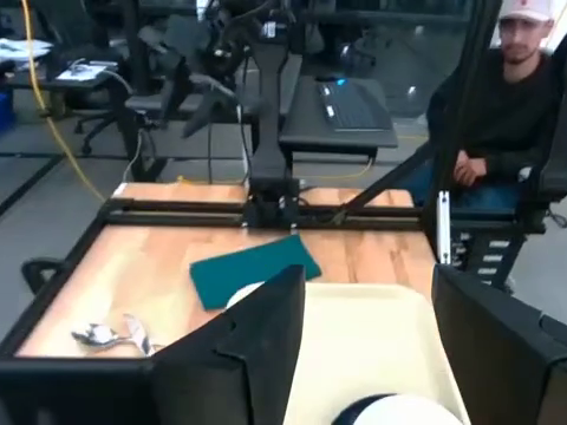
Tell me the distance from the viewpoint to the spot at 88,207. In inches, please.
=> Around 97.5in.
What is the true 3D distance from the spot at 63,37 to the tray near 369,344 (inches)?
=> It's about 122.9in.
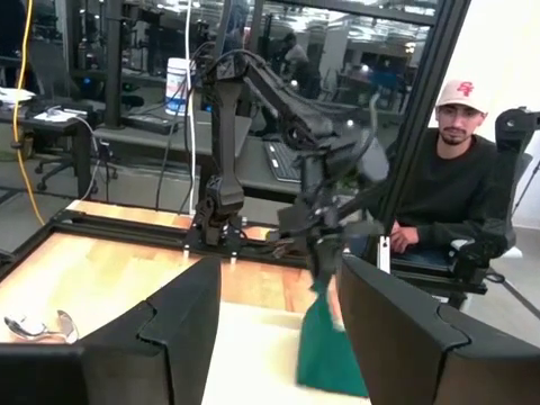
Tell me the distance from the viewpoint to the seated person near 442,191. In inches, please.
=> Around 60.9in.
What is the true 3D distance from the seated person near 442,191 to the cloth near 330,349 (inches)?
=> It's about 47.8in.
